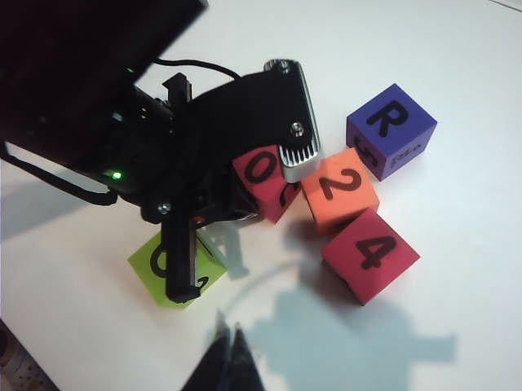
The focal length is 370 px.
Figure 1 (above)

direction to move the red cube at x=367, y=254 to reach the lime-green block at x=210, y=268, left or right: left
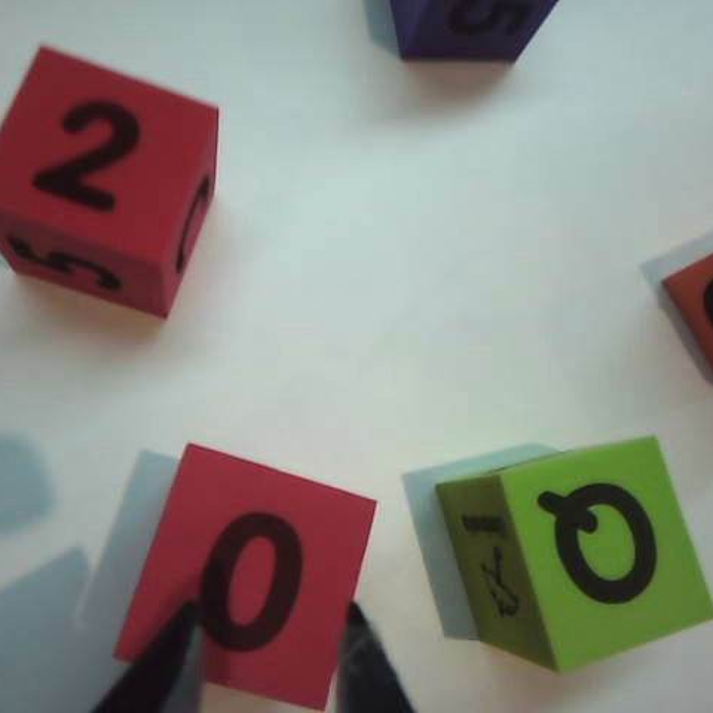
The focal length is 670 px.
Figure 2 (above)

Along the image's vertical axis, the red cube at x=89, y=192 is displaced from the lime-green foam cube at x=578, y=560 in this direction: up.
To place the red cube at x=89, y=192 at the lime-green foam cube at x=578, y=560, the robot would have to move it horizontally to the right in the image.
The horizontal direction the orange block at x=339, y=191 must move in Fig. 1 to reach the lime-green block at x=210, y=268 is left.
